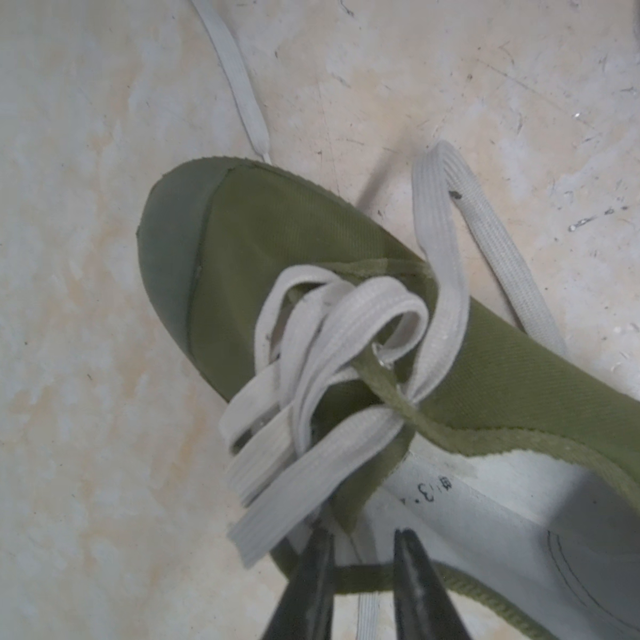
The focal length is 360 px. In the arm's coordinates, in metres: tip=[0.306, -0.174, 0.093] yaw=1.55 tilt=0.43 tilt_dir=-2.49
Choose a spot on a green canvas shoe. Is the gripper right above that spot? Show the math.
Green canvas shoe: pixel (407, 414)
Spot straight below the gripper: (353, 541)
Error right in the picture ≈ 0.014 m
Error up in the picture ≈ 0.035 m
Picture right, in the arm's axes = (cos(yaw), sin(yaw)) = (cos(1.55), sin(1.55)) = (0.021, 1.000)
Picture up, in the arm's axes = (-sin(yaw), cos(yaw)) = (-1.000, 0.021)
Move = error right × picture right + error up × picture up = 0.014 × (0.021, 1.000) + 0.035 × (-1.000, 0.021) = (-0.035, 0.015) m
New position = tip + move = (0.306, -0.174) + (-0.035, 0.015) = (0.271, -0.159) m
Length of the move = √((-0.035)² + 0.015²) = 0.038 m
Lined up (within 0.02 m)? 0.038 ≥ 0.02, so no
